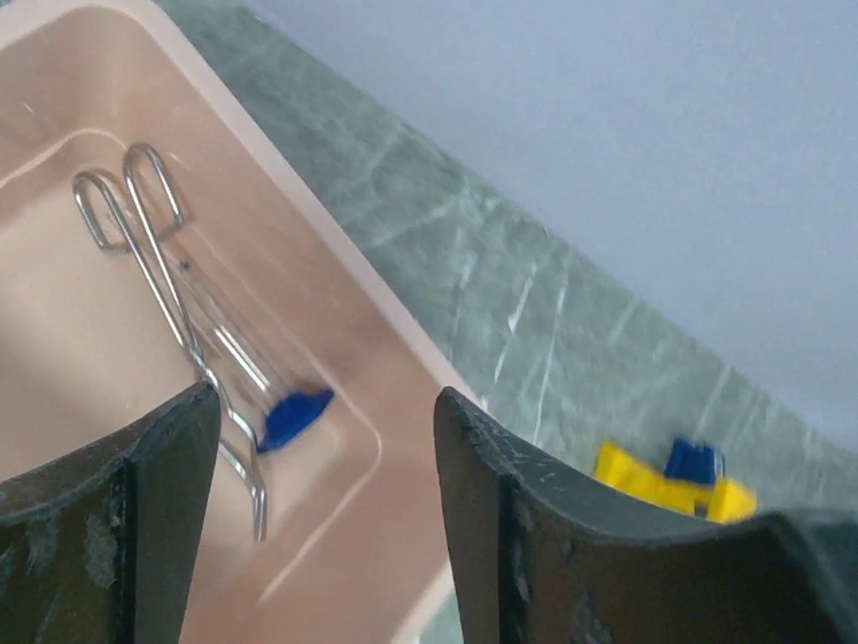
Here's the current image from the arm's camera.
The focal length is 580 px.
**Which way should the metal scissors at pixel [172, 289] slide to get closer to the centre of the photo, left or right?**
right

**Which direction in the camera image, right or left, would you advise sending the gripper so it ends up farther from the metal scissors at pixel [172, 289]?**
right

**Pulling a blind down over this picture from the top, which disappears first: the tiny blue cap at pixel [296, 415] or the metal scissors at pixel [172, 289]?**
the metal scissors

